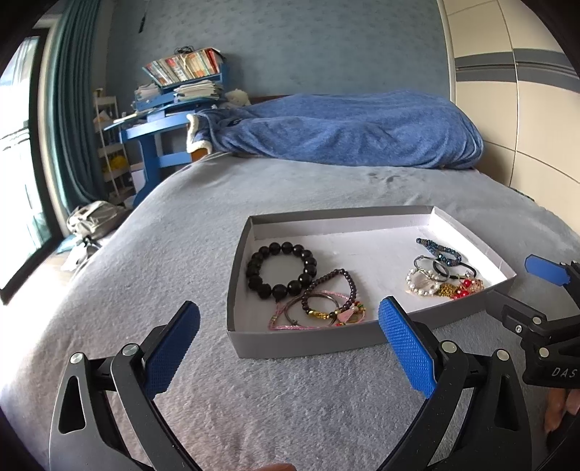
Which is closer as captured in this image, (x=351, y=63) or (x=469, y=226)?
(x=469, y=226)

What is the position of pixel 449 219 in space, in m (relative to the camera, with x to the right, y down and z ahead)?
(0.239, -0.030, 0.274)

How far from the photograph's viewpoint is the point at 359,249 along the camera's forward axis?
0.276 meters

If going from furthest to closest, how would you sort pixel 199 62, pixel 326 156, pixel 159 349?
pixel 199 62
pixel 326 156
pixel 159 349

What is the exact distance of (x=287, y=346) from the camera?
5.56 inches

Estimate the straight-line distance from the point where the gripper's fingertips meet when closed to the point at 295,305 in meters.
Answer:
0.073

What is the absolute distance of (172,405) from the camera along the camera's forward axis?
0.110 m

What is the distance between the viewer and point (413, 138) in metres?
0.793

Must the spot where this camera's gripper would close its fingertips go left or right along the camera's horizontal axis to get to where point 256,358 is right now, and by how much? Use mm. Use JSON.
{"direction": "left", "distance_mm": 26}

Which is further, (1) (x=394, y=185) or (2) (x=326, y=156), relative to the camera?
(2) (x=326, y=156)

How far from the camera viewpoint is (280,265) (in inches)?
10.07

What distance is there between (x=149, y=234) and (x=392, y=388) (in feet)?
1.243

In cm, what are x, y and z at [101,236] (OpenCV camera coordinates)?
(-113.3, -2.1, 98.7)

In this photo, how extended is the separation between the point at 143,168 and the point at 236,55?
1.162m

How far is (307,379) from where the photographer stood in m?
0.135

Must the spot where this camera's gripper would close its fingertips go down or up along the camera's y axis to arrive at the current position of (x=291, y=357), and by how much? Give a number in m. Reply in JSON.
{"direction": "down", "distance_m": 0.053}

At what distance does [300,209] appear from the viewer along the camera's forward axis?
0.406 metres

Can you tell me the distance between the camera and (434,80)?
4.123 ft

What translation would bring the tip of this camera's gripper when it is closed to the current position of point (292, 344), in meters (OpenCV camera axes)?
(0.002, 0.036, 0.009)

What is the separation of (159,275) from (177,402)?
0.534ft

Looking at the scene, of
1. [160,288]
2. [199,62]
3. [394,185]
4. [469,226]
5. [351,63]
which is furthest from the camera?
[351,63]

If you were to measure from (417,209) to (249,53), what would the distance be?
5.670 feet

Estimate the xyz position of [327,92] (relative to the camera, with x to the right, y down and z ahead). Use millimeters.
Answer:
(283, -1105, 1405)

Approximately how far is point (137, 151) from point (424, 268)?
2.137 m

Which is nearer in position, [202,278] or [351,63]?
[202,278]

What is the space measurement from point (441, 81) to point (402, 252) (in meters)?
2.095

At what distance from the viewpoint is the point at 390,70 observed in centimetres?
126.9
